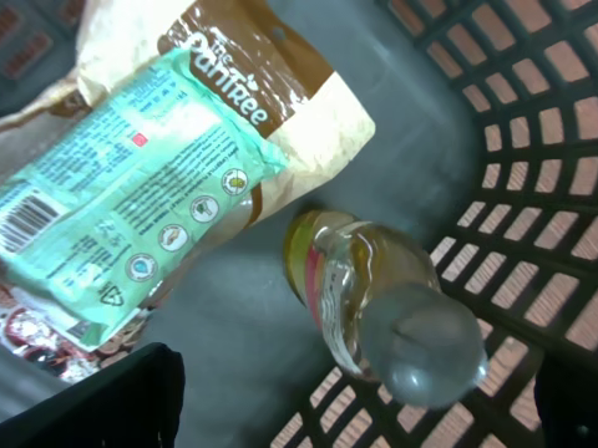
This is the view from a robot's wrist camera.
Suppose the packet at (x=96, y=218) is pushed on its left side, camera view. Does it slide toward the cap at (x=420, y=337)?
Yes

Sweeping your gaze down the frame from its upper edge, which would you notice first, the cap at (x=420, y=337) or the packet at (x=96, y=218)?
The packet

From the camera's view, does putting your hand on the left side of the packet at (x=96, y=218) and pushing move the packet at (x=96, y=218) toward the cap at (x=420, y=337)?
Yes

